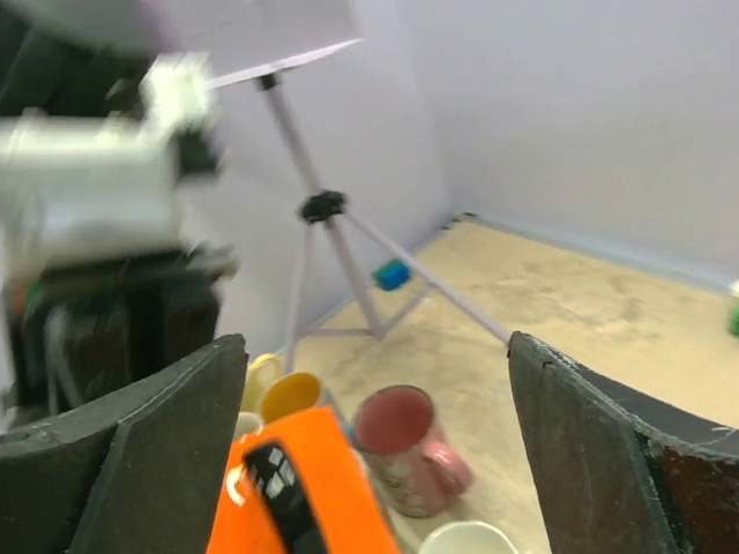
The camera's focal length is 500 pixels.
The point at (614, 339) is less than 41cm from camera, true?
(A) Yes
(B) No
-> B
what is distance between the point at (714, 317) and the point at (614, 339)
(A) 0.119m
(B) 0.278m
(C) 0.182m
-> A
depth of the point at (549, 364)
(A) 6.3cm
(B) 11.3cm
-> B
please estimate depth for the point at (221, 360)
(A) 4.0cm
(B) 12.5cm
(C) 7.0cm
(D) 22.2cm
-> B
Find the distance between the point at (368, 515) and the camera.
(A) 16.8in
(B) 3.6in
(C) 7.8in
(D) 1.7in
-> C
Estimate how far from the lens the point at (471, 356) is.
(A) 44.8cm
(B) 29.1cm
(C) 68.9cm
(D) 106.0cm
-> C
